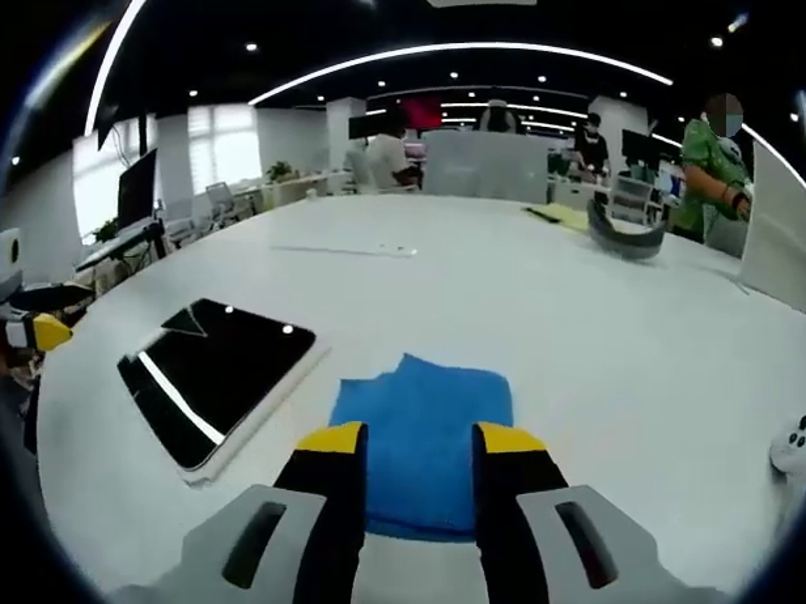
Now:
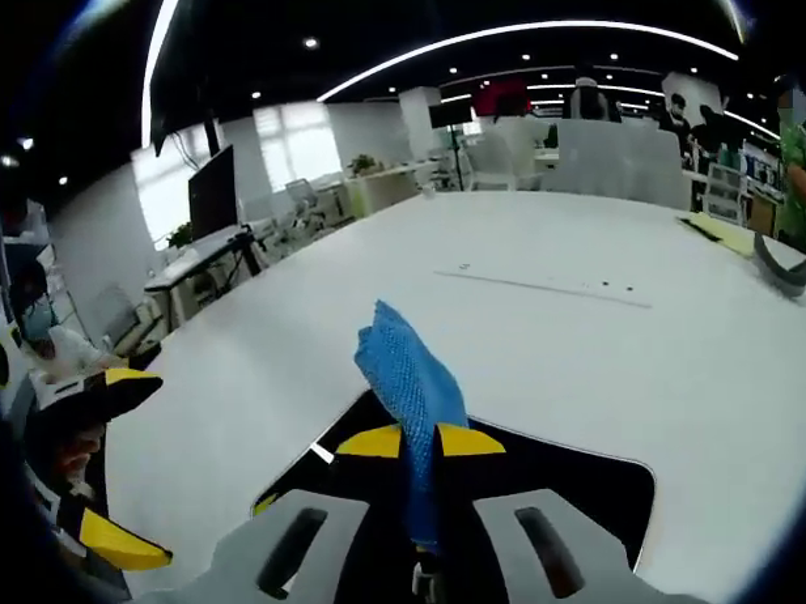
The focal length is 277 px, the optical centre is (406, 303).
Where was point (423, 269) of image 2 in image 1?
[264, 246]
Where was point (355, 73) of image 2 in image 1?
[288, 80]
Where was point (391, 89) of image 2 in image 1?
[320, 98]
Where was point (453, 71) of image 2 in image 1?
[381, 84]
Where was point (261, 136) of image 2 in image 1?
[191, 136]
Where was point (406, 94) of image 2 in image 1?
[333, 104]
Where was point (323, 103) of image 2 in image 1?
[253, 107]
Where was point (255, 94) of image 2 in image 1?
[192, 92]
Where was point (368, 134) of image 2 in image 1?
[291, 140]
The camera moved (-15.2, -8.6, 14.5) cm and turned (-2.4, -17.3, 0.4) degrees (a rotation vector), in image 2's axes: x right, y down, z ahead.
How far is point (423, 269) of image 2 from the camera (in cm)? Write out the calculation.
Match in image 1: (264, 246)
Lens distortion: too large to triangulate
Depth by eye ≈ 40.8 cm
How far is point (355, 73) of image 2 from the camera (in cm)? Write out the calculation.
Match in image 1: (288, 80)
Lens distortion: too large to triangulate
Depth by eye ≈ 345.0 cm
